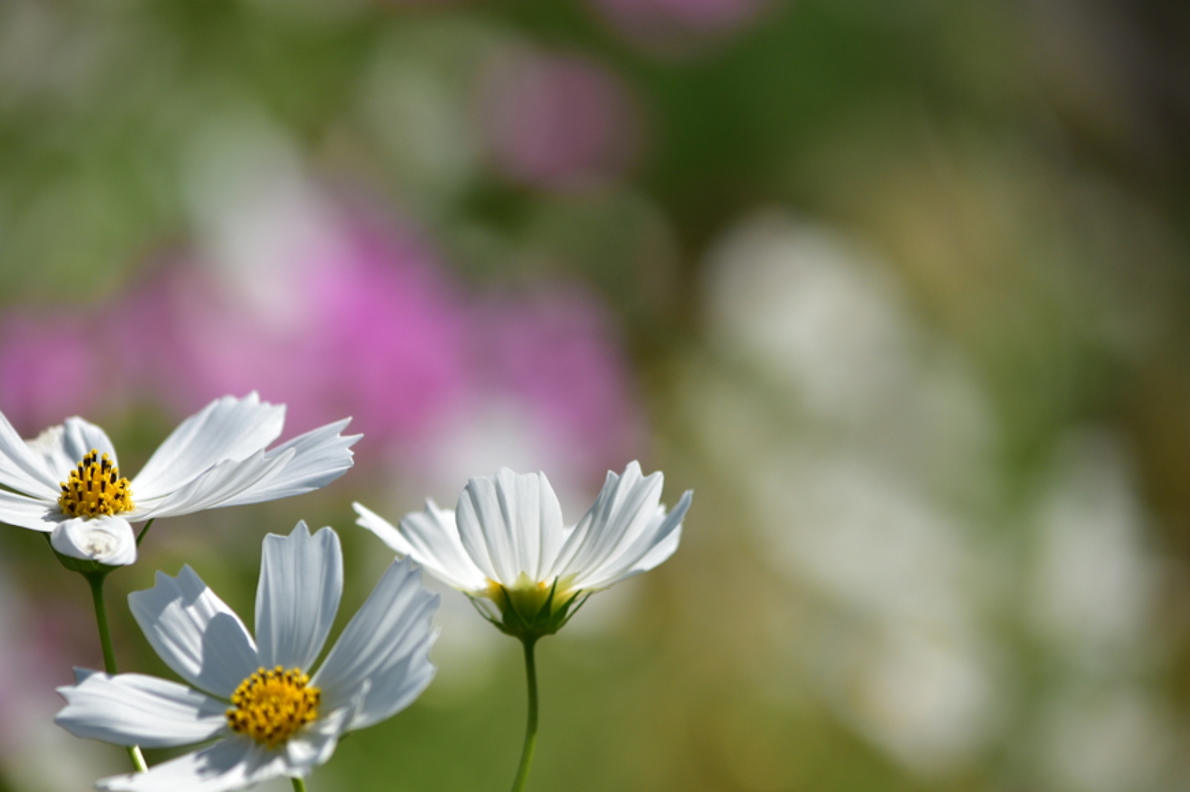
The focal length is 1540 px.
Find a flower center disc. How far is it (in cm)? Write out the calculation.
Position in the image: (273, 704)
Opposite edges: (229, 721), (320, 689)
Size in the image = √((320 - 229)² + (721 - 689)²) = 96 px
True size ≈ 1.3 cm
Depth = focal length × true size / size in the image = 1540 × 1.3 / 96 = 20.9 cm
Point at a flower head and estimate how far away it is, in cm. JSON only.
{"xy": [89, 467], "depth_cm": 23.3}
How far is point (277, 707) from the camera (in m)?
0.206
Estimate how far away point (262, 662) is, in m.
0.217
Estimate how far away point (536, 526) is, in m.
0.222
